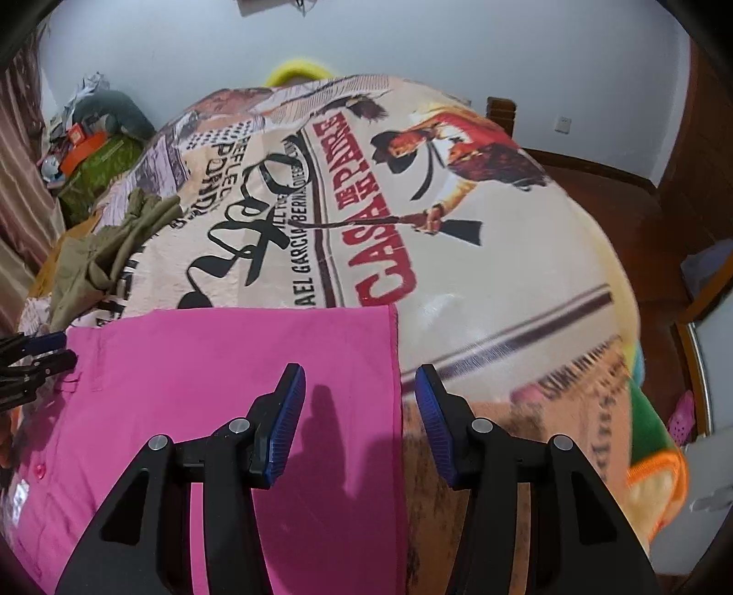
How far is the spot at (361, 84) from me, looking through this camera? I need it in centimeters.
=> The camera is 29 cm from the spot at (361, 84).
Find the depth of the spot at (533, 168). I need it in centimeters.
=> The depth is 17 cm.
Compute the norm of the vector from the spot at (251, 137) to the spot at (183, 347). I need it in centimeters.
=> Looks like 31 cm.
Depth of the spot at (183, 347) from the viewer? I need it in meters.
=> I'd say 0.15 m.
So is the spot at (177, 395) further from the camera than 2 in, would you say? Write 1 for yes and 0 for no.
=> 1
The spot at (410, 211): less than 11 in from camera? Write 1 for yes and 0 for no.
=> 1
